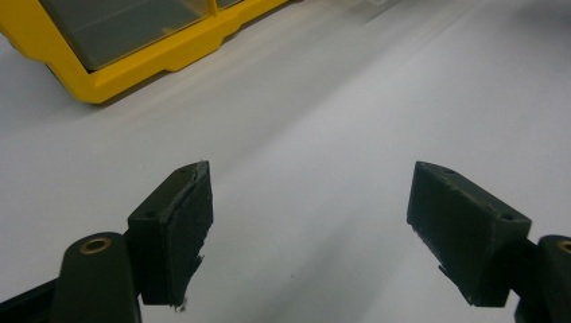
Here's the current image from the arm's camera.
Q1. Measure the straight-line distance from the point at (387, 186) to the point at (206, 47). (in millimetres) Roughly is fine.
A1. ~201 millimetres.

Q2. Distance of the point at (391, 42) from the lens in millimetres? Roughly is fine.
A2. ~291 millimetres.

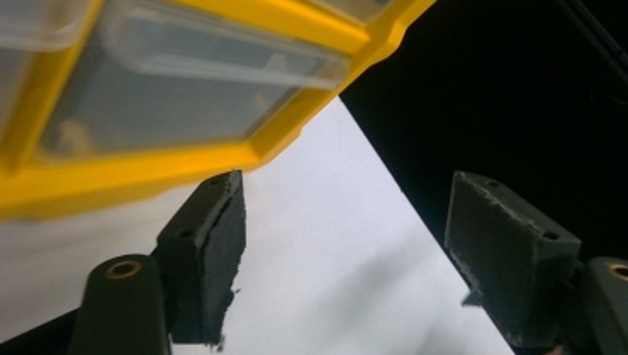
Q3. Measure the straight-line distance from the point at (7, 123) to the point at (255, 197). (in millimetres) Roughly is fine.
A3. ~146 millimetres.

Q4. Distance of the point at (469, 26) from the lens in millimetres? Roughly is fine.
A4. ~1022 millimetres.

